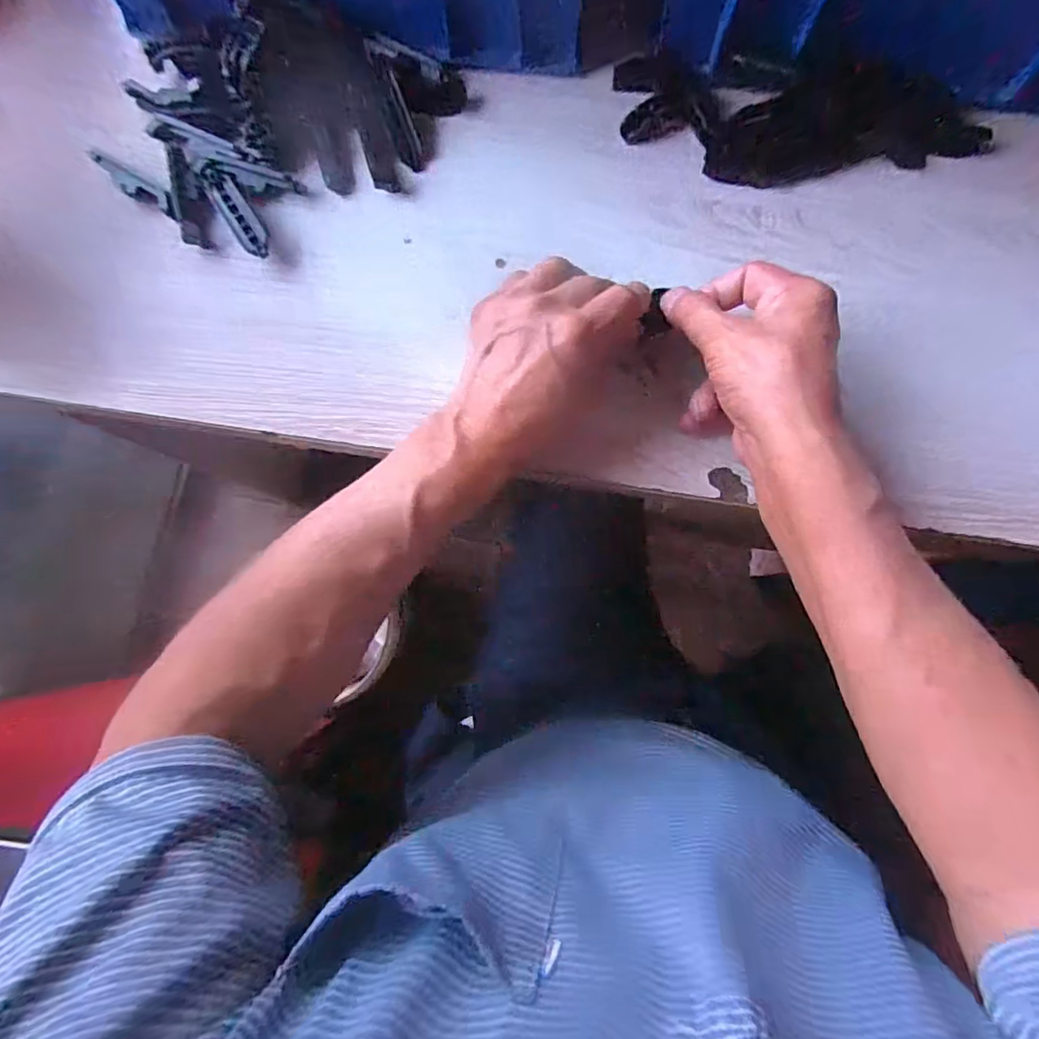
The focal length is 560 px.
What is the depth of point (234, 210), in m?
0.372
